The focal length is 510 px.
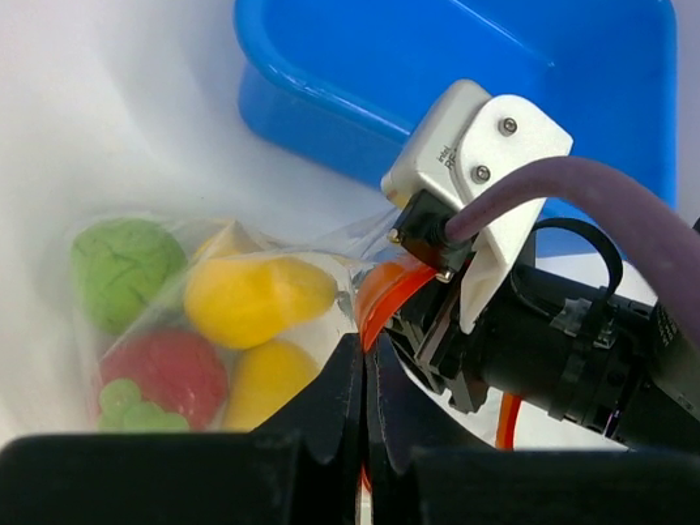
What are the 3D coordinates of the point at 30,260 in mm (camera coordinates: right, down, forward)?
(-199, -1, 320)

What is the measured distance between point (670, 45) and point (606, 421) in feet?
1.51

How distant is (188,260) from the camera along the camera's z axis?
320mm

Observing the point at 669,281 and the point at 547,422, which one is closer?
the point at 669,281

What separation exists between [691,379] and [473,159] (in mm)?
91

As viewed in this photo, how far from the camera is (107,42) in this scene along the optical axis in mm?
371

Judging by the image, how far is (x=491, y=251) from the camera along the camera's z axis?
0.513 feet

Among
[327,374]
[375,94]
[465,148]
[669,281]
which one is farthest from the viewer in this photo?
[375,94]

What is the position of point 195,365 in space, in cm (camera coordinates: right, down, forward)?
(-9.2, 6.1, 30.3)

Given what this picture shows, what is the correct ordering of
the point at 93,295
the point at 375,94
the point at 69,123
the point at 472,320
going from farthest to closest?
the point at 375,94 → the point at 69,123 → the point at 93,295 → the point at 472,320

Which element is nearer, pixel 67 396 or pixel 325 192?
pixel 67 396

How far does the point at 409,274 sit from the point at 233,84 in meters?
0.32

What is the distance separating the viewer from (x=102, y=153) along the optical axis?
353 mm

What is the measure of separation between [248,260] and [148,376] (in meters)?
0.09

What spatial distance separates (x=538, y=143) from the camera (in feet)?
0.52

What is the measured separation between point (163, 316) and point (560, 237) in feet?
1.04

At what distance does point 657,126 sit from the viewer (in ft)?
1.53

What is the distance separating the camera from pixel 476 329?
20.0 centimetres

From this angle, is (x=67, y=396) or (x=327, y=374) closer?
(x=327, y=374)

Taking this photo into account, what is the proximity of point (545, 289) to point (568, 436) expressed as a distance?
1.166 ft

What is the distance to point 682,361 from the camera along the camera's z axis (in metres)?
0.15

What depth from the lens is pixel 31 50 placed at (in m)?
0.35

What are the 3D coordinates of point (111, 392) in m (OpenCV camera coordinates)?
(-0.136, 0.074, 0.289)
